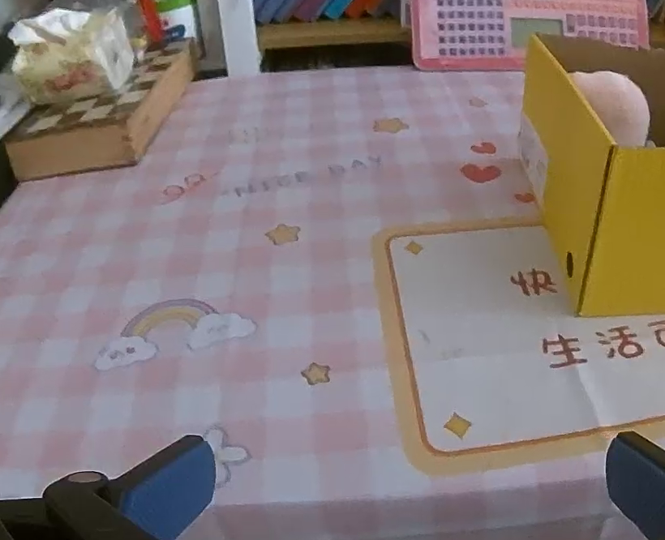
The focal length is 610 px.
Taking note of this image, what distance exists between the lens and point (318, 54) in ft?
2.647

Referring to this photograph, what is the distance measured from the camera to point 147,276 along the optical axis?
0.429 meters

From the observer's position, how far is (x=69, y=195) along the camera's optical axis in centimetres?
54.8

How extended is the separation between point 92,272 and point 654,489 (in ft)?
1.389

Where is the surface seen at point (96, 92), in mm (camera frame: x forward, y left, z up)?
(613, 264, 194)

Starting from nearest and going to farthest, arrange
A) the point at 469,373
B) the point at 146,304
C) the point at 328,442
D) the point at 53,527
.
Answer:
1. the point at 53,527
2. the point at 328,442
3. the point at 469,373
4. the point at 146,304

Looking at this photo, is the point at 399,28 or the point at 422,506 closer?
the point at 422,506

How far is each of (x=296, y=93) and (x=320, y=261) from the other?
332mm

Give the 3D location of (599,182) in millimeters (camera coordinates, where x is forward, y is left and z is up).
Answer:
(305, -144, 49)

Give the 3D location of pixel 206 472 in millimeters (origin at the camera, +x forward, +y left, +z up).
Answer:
(125, 28, -43)

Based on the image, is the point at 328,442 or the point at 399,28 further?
the point at 399,28

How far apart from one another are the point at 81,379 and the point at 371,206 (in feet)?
0.833

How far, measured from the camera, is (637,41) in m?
0.695

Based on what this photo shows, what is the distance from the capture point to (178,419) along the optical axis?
323 mm

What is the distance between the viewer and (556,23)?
0.698 metres

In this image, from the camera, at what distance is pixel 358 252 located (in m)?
0.429

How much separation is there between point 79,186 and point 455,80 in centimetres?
44.1

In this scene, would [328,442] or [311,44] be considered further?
[311,44]

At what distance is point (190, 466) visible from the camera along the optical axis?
0.390 feet

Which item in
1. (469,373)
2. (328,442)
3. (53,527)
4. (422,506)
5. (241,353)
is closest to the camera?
(53,527)

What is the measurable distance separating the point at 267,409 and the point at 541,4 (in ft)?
2.076

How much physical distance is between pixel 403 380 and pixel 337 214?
0.585 feet

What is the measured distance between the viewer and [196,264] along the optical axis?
0.436 meters
